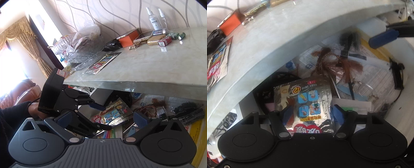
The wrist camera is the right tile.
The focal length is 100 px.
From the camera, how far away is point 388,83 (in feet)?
0.600

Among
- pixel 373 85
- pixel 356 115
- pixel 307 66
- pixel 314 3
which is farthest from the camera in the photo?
pixel 307 66

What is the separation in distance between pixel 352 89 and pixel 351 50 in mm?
108

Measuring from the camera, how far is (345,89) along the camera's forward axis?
192 millimetres

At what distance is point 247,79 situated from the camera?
0.329ft

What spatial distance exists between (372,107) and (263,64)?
208 millimetres

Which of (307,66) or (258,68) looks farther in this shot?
(307,66)

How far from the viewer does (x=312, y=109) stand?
16.9 centimetres

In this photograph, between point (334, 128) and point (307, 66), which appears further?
point (307, 66)

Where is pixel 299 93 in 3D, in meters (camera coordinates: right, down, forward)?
(-0.025, 0.020, 0.187)

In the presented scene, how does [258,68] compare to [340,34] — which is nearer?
[258,68]

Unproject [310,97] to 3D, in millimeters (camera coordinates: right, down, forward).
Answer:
(-2, 25, 178)

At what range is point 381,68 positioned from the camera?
201 mm

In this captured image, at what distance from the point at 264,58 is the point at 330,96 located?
125mm

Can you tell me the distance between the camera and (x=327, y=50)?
23.8 centimetres

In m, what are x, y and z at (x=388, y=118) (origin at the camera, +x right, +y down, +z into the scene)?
(0.166, 0.076, 0.153)

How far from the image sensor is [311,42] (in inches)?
4.73

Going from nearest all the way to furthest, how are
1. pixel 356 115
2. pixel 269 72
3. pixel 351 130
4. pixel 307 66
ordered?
1. pixel 351 130
2. pixel 356 115
3. pixel 269 72
4. pixel 307 66

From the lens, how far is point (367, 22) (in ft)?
0.707

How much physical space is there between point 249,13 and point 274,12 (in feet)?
0.313

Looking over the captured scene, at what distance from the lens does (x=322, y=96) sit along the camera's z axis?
6.86 inches

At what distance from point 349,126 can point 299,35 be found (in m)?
0.107

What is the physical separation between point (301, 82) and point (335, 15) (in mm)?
141
